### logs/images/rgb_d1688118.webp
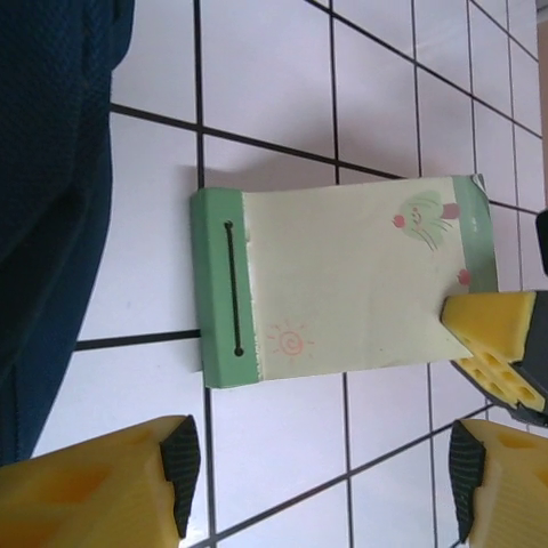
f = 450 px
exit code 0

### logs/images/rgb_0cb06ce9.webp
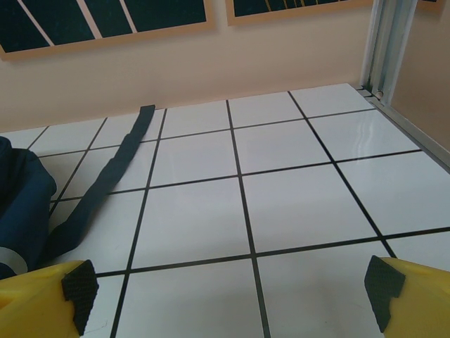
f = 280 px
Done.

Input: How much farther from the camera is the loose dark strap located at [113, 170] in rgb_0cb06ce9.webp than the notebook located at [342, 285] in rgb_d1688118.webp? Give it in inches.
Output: 4.2
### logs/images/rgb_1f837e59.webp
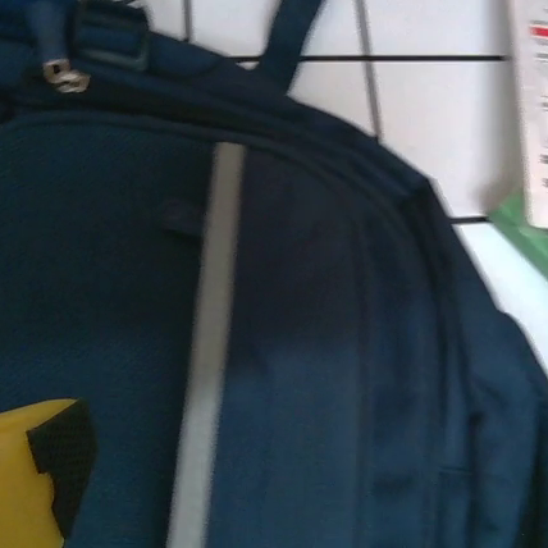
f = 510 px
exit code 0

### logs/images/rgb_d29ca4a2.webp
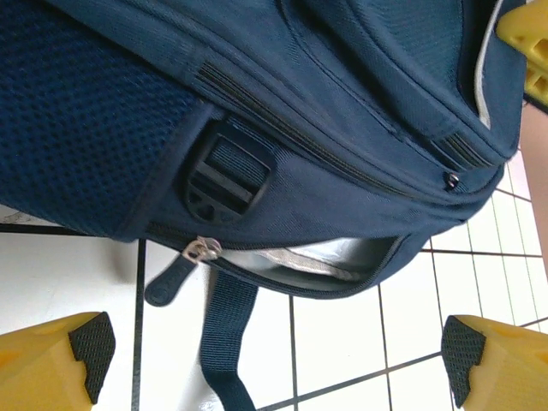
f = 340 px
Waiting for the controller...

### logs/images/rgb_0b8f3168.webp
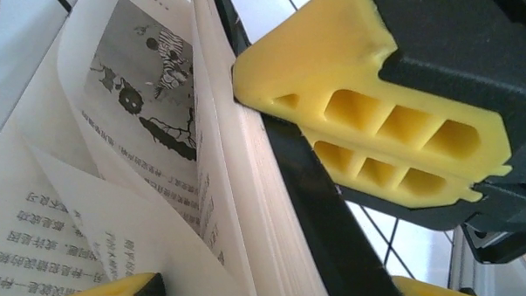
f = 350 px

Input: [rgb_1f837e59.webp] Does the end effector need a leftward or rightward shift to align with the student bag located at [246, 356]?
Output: left
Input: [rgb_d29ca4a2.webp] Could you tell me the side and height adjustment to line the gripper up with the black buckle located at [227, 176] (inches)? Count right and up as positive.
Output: [-0.6, 1.4]
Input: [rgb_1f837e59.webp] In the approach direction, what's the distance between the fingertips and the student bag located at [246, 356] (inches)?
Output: 2.4
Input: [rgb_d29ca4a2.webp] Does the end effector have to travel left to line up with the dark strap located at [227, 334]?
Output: Yes
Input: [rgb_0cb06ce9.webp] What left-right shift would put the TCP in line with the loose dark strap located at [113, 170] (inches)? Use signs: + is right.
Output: -5.3
